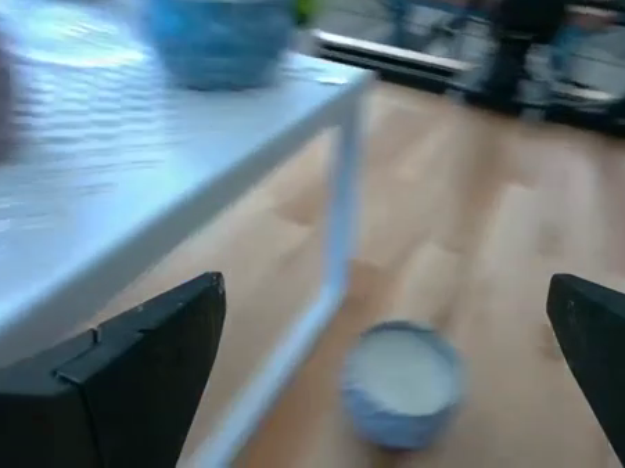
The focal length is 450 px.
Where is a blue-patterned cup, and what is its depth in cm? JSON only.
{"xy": [221, 29], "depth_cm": 16.9}
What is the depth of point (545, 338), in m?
0.314
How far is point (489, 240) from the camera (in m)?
0.402
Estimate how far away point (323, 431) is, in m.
0.240
